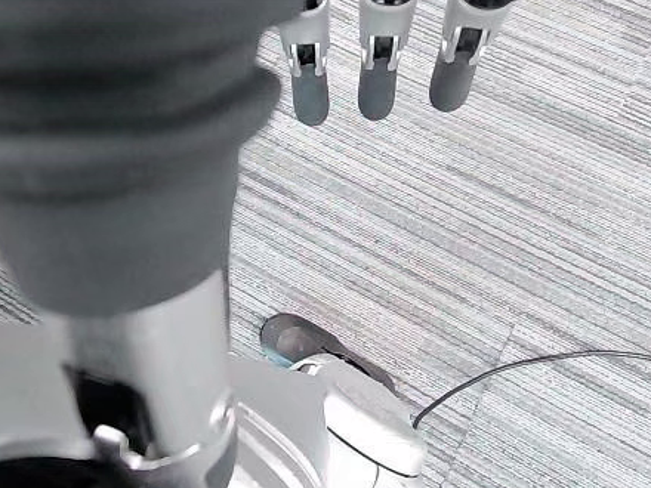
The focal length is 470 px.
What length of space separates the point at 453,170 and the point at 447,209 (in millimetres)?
50

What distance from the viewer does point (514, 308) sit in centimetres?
56.8

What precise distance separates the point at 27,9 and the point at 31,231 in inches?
1.06

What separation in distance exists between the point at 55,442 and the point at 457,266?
1.753 feet

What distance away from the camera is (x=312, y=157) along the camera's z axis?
1.957 feet

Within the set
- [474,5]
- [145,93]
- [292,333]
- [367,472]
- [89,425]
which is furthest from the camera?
[292,333]

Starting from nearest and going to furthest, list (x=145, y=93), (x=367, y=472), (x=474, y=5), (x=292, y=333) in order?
(x=145, y=93), (x=474, y=5), (x=367, y=472), (x=292, y=333)

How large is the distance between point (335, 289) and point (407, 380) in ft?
0.436

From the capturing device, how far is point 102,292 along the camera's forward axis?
64 mm

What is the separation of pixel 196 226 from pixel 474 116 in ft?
1.966

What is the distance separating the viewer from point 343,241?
1.878ft

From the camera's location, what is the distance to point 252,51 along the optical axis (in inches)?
2.29

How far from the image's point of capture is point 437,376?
552mm

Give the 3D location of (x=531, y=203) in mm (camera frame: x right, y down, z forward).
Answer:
(246, -49, 589)

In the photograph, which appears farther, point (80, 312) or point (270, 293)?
point (270, 293)

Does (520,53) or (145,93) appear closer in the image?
(145,93)

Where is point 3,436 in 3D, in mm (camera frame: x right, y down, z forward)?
(-55, 33, 76)

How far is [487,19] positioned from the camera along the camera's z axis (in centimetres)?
14.2

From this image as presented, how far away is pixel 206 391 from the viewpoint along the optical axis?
0.267ft

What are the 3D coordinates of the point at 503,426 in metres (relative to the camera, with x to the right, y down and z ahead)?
(0.199, 0.206, 0.550)

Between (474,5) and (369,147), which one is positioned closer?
(474,5)

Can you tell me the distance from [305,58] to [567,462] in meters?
0.562

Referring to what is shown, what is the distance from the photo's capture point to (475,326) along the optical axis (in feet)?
1.843
